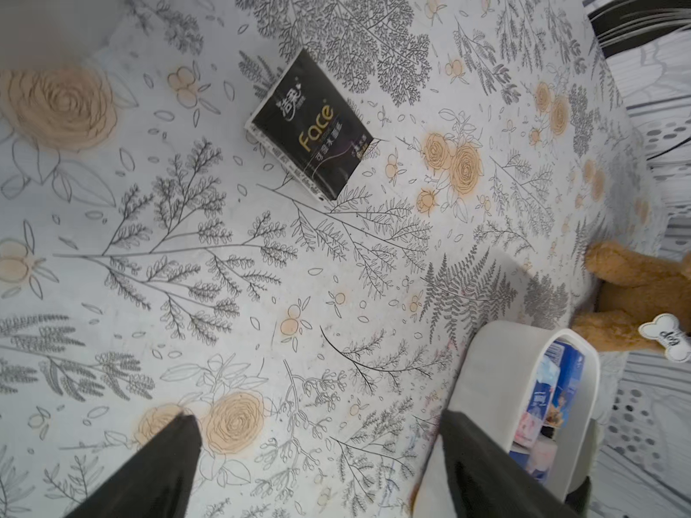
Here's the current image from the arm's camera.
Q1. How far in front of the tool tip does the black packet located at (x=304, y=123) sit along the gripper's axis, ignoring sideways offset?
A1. Something like 110 mm.

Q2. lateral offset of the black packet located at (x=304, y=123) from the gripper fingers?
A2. Best guess: 4 mm left.

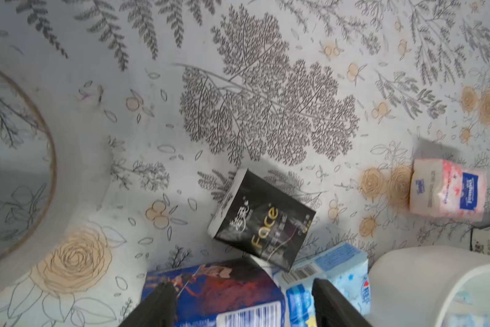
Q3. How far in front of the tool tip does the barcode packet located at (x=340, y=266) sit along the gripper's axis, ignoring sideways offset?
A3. Something like 48 mm.

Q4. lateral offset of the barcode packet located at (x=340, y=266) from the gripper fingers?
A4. Best guess: 76 mm right.

